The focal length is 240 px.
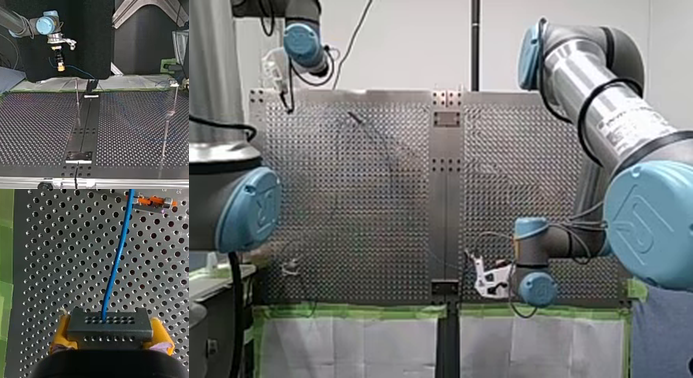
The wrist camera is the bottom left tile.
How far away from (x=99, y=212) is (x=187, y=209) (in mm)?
125

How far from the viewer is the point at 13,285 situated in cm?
40.9

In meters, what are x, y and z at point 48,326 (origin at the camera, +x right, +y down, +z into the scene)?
(-0.081, 0.076, 0.422)

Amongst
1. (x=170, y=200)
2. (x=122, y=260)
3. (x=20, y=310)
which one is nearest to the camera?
(x=170, y=200)

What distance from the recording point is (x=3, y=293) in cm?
41.7

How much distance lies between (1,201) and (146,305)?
0.28 m

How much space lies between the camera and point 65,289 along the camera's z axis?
395mm

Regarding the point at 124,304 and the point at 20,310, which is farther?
the point at 20,310

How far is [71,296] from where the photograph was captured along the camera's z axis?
1.300 feet

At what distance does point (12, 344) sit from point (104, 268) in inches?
8.96

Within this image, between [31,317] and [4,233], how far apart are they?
14.7 cm

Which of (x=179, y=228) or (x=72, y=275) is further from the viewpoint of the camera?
(x=72, y=275)

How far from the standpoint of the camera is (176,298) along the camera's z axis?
14.43 inches

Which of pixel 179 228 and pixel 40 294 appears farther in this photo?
pixel 40 294

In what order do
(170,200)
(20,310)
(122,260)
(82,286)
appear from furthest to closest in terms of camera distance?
(20,310)
(82,286)
(122,260)
(170,200)

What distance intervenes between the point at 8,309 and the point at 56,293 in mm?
93

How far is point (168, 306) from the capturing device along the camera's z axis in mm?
372

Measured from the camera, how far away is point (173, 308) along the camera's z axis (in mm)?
372

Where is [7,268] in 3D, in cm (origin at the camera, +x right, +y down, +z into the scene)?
(-14.3, -2.4, 40.2)

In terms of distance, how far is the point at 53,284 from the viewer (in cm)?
39.6

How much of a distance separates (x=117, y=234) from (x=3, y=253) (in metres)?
0.19

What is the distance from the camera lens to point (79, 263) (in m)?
0.38

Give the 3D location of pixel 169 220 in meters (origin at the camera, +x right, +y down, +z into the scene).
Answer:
(0.107, -0.090, 0.336)
